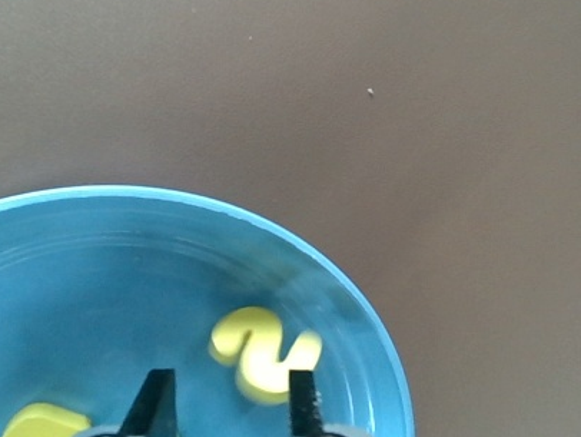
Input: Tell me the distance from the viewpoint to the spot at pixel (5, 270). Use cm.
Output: 15.1
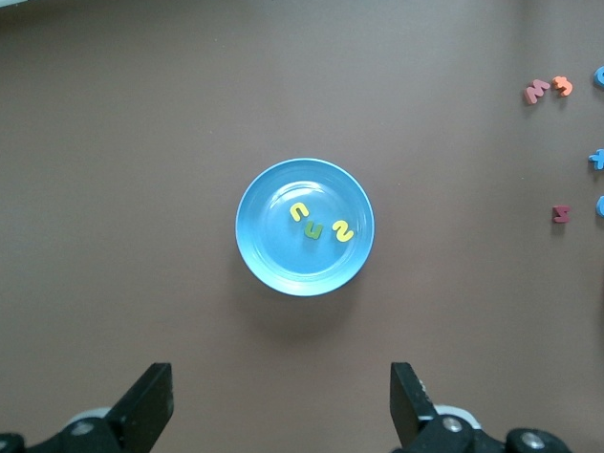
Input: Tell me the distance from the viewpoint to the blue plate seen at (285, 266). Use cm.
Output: 55.2
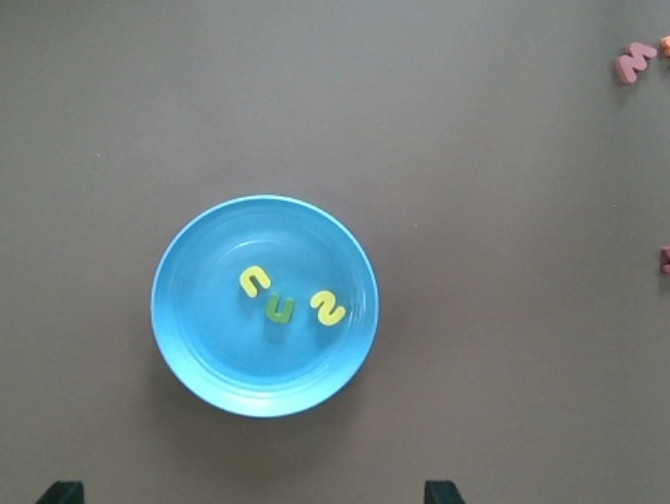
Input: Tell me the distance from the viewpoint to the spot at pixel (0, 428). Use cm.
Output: 49.9
